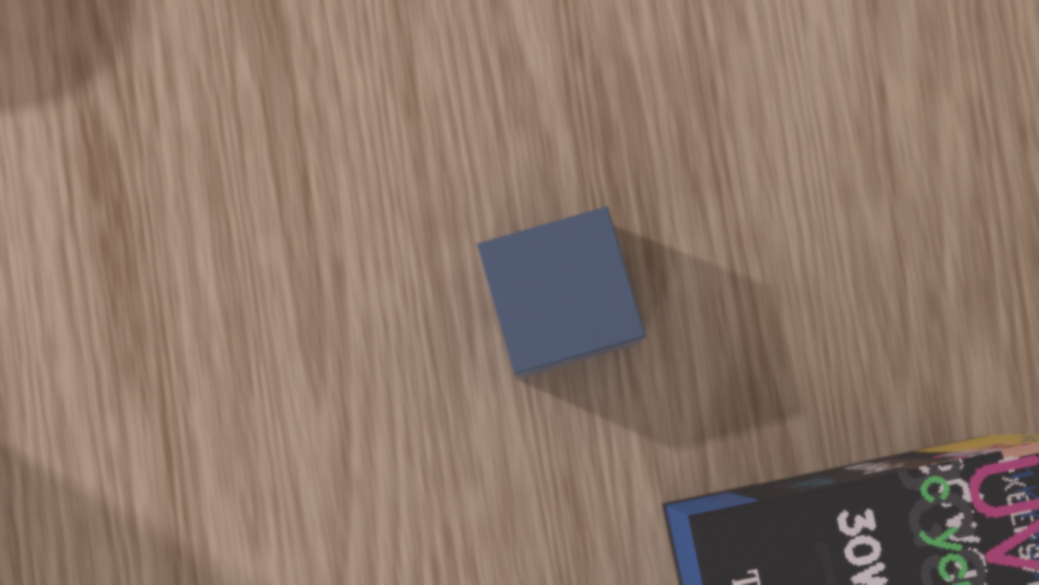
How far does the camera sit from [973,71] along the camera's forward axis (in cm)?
40.5

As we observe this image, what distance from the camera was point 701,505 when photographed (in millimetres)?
349

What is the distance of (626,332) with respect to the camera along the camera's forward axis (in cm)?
37.5

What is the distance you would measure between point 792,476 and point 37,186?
0.544 feet

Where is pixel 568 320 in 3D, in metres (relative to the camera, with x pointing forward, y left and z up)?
(0.375, -0.009, -0.005)

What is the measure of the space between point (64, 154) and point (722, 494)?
0.499 ft

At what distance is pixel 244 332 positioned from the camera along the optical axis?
40.2cm

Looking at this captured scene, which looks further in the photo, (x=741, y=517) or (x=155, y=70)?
(x=155, y=70)

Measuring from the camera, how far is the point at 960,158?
1.323 ft

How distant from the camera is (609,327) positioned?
375 mm

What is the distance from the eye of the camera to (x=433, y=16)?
407 millimetres

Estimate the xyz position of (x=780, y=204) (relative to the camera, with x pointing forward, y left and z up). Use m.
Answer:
(0.403, -0.054, 0.018)

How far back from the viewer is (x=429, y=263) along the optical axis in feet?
1.321

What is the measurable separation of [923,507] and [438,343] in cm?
11.7

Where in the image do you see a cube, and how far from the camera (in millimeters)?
(562, 292), 376 millimeters

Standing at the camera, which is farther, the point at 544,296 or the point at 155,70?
the point at 155,70

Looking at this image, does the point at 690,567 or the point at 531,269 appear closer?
the point at 690,567
